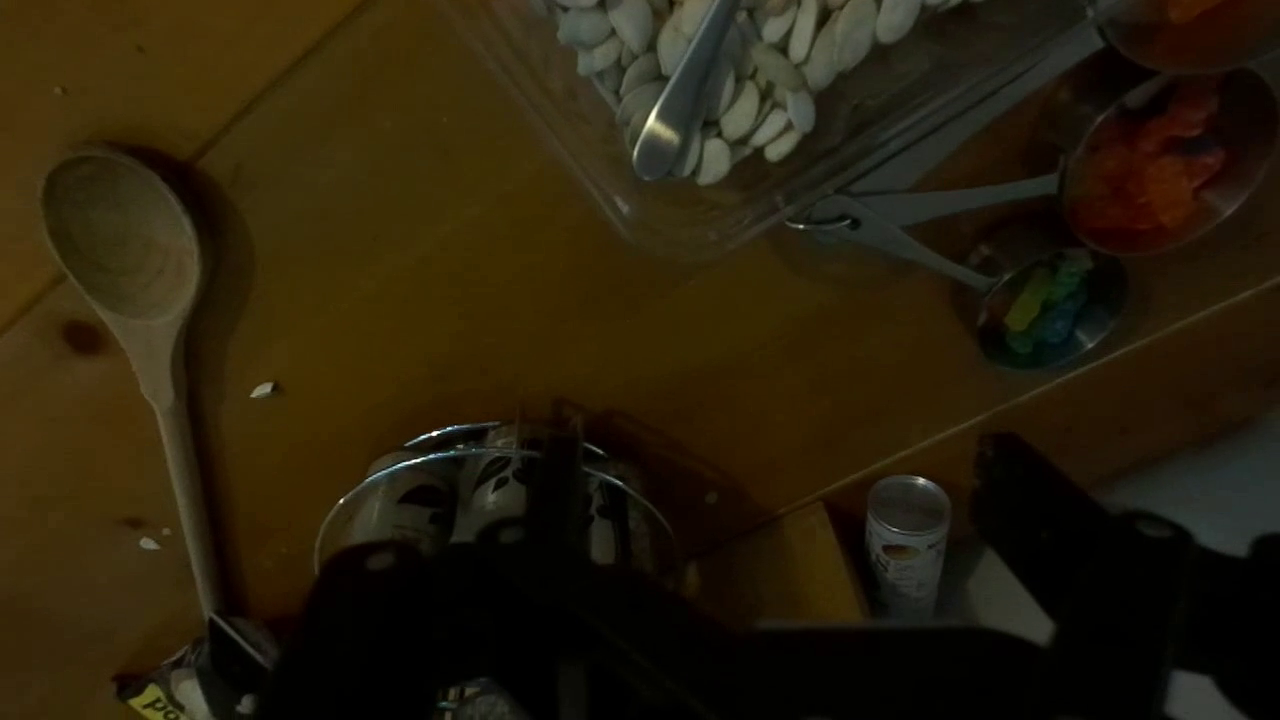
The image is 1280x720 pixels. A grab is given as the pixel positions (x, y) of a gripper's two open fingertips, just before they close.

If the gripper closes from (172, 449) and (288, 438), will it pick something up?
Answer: No

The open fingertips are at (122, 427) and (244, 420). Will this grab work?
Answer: Yes

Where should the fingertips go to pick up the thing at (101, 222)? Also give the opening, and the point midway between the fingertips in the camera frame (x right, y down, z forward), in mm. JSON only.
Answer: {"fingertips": [[88, 355], [255, 346]], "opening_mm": 71, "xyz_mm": [-205, -6, 318]}

